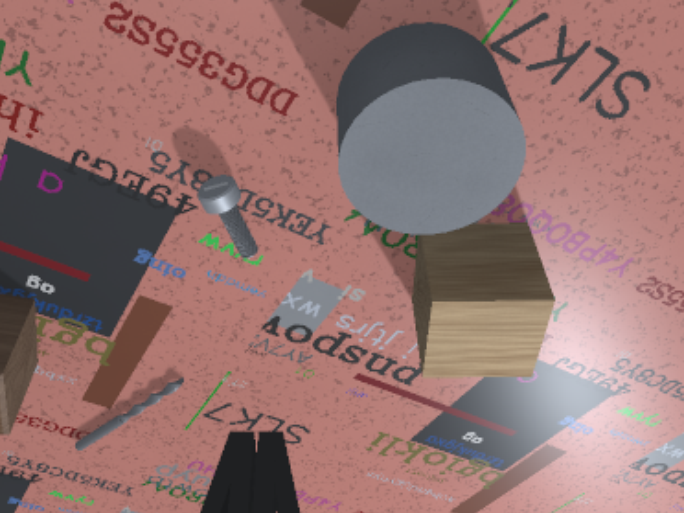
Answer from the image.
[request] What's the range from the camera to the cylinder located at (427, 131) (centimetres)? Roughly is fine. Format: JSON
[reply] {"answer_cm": 15}
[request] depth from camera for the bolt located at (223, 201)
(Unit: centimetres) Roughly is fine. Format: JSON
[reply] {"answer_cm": 18}
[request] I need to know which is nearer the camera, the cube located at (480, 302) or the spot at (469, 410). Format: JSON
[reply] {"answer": "cube located at (480, 302)"}
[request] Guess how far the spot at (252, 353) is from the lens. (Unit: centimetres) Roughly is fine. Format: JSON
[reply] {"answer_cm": 25}
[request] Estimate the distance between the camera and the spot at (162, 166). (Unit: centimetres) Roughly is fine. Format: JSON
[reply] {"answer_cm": 19}
